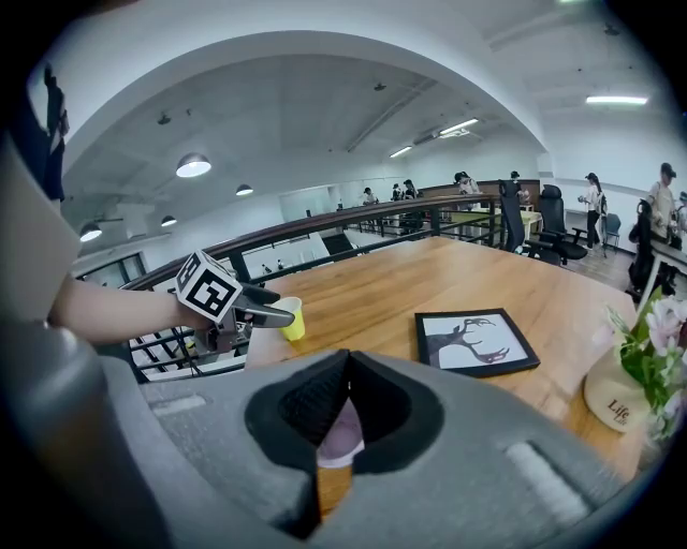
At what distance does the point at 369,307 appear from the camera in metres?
0.407

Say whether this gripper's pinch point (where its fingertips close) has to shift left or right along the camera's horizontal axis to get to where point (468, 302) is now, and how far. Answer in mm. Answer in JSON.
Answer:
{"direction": "right", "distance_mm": 301}

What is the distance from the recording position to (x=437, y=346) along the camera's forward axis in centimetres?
24.5

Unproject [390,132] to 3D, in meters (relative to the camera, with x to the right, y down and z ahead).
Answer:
(1.377, -4.425, 4.197)

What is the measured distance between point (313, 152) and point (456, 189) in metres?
4.875

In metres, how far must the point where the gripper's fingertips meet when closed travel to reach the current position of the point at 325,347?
0.226

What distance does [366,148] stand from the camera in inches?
203.86

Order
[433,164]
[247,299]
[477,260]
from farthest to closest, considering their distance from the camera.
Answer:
[433,164] > [477,260] > [247,299]

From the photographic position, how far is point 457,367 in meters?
0.198

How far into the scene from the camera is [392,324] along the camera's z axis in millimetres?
334

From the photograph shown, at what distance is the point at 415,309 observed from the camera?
1.189ft

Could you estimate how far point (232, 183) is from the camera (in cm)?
411.6

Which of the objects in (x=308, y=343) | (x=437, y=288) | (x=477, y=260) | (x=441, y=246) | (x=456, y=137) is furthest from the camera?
(x=456, y=137)

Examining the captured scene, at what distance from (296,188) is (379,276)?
5501mm

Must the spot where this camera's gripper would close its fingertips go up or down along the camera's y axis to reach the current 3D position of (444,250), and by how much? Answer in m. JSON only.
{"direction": "up", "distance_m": 0.145}

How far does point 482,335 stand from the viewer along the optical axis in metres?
0.236

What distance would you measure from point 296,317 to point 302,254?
475.0 centimetres

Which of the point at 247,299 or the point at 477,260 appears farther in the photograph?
the point at 477,260

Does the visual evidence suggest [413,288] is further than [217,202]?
No

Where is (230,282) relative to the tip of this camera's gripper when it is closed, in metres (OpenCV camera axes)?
(-0.154, -0.036, 0.089)

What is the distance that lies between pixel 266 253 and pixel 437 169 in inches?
253.64

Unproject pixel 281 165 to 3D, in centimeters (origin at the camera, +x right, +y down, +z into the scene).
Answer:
(-210.4, -337.3, 450.1)

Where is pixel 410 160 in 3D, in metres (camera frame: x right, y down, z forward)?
(2.529, -4.396, 5.525)

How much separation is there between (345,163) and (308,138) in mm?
1606

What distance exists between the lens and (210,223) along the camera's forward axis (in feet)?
13.939

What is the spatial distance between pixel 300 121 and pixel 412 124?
326.0cm
